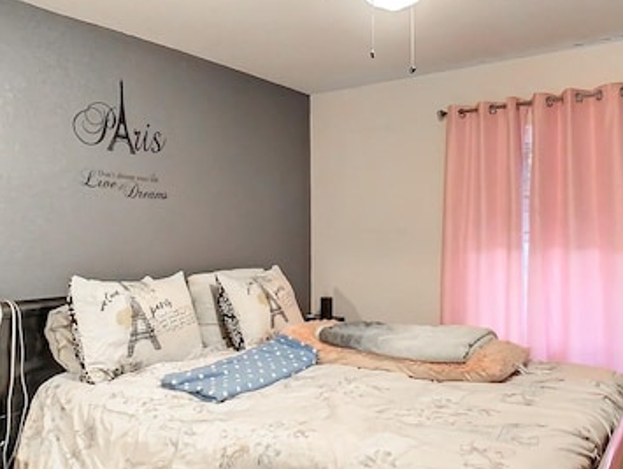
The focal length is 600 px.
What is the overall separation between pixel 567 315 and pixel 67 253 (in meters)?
2.63

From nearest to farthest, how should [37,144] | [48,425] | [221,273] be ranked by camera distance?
1. [48,425]
2. [37,144]
3. [221,273]

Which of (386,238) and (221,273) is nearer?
(221,273)

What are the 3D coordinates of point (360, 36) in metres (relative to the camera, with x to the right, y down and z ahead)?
(0.26, -1.03, 3.17)

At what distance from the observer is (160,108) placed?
3355mm

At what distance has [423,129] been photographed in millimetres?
3937

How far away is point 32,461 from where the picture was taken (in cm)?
235

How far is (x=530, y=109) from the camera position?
3448 millimetres

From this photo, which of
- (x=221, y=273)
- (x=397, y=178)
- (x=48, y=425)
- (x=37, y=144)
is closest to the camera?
(x=48, y=425)

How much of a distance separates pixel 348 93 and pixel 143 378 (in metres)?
2.60

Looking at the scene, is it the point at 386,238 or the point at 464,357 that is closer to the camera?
the point at 464,357

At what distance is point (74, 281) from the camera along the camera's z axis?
2.57m

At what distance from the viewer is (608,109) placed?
3.18 metres

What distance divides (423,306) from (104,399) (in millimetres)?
2257

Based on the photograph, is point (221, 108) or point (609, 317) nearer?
point (609, 317)

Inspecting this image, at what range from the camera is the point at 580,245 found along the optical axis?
3.26 meters

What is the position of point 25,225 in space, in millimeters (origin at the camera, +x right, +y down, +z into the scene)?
(-1275, -36, 2748)

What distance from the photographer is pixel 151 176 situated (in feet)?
10.9

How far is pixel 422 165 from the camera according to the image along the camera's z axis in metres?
3.94

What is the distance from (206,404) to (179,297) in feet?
2.70

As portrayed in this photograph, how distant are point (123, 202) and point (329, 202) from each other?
1637mm

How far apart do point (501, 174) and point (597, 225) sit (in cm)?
61

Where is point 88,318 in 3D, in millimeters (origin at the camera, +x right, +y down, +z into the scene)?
(-914, 349, 2506)
